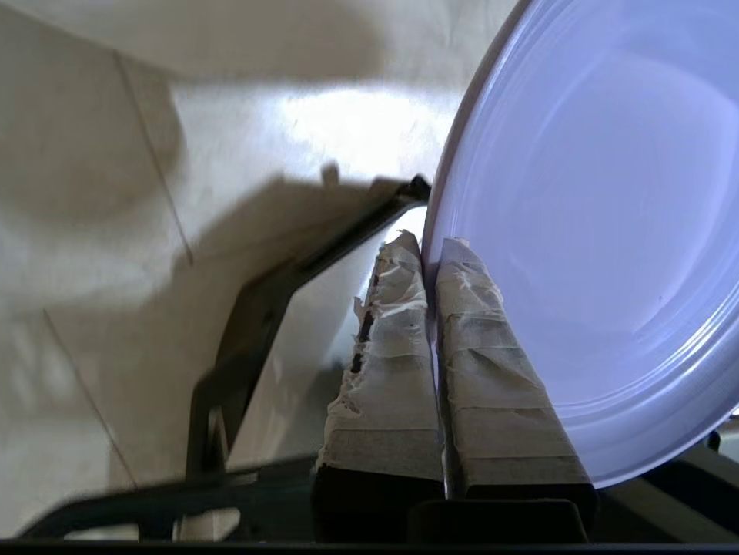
The range from the camera to the spot at (x=583, y=437) is 19 centimetres.
The distance from the camera to the spot at (x=322, y=342) is 49 centimetres.
Comparing how far the spot at (x=686, y=32) and the spot at (x=292, y=338) are from the camera, the farther is the spot at (x=292, y=338).
Going straight from the spot at (x=75, y=57) to the spot at (x=322, y=342) covers 42 centimetres.
The spot at (x=232, y=193) is at a depth of 65 centimetres.
Relative to the camera, the spot at (x=563, y=167) sits at a depth of 16 centimetres.
From where the picture was taken, the spot at (x=75, y=57) is about 55 centimetres away.
